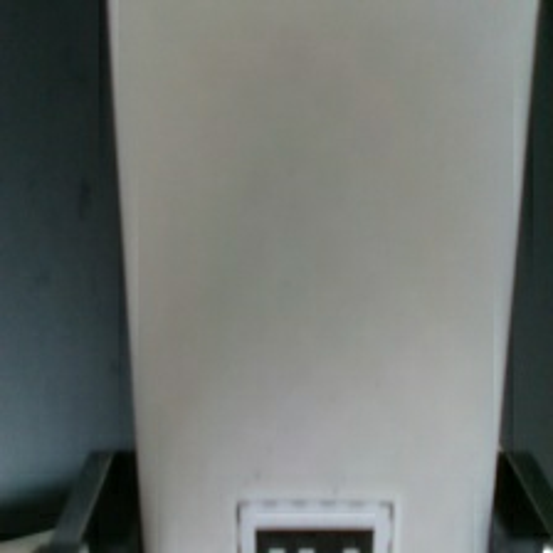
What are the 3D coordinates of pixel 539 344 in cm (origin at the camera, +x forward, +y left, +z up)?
(28.0, -18.6, -2.9)

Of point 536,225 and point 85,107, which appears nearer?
point 85,107

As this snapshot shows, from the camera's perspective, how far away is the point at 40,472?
0.258m

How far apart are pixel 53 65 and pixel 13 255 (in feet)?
0.227

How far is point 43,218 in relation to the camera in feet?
0.764

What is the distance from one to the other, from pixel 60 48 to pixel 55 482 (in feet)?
0.515

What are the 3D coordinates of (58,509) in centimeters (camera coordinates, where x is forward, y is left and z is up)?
(26.3, 14.9, -9.0)

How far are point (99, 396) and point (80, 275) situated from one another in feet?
0.153

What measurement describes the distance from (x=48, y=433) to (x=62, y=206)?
8.6 cm

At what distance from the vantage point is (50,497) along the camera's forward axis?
26.1cm

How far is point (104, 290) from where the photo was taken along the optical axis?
0.244 metres

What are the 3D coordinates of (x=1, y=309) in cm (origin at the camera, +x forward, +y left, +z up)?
(23.8, 17.1, -1.3)

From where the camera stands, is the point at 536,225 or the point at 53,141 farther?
the point at 536,225

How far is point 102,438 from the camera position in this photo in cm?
25.9

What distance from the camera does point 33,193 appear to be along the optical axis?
23.0cm

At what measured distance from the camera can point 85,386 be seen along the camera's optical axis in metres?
0.252

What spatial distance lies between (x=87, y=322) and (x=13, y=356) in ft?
0.154

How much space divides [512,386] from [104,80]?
0.296 m

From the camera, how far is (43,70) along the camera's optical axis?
22.0cm

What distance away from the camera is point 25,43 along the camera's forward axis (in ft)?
0.712
